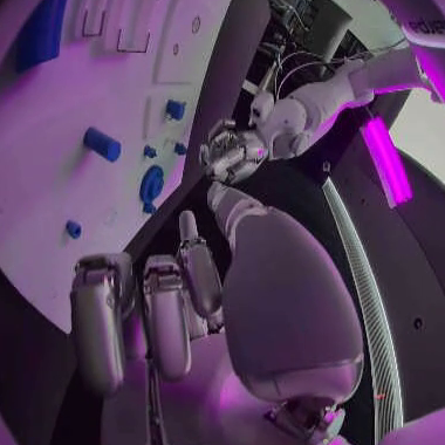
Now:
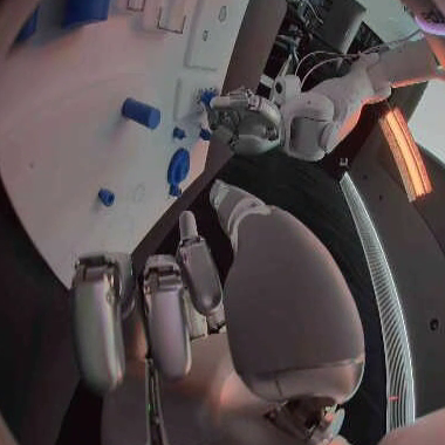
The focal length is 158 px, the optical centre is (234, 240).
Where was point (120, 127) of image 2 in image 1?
[82, 158]
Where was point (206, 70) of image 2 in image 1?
[179, 85]
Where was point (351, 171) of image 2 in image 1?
[333, 176]
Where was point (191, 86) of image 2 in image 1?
[162, 102]
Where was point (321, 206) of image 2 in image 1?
[303, 212]
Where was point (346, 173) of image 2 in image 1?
[328, 178]
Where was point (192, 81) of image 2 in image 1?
[163, 97]
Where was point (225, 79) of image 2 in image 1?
[201, 90]
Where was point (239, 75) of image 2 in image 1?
[218, 86]
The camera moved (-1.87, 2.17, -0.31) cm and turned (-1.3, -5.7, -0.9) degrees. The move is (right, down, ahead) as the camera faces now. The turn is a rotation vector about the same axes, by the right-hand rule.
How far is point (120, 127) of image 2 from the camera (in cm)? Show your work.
Match in image 1: (82, 158)
Lens distortion: too large to triangulate
Estimated depth ≈ 11.3 cm
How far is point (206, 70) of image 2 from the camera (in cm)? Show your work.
Match in image 1: (179, 85)
Lens distortion: too large to triangulate
Estimated depth ≈ 20.5 cm
